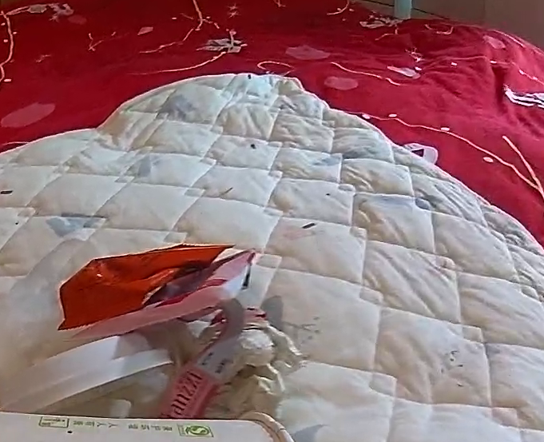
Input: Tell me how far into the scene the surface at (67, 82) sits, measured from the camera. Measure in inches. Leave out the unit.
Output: 32.3
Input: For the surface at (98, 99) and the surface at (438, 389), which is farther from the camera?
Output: surface at (98, 99)
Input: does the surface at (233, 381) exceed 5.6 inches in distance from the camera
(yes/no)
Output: Yes
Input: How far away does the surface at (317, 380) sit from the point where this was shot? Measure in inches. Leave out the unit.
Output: 10.5
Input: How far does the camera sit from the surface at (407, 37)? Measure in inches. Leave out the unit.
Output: 45.5
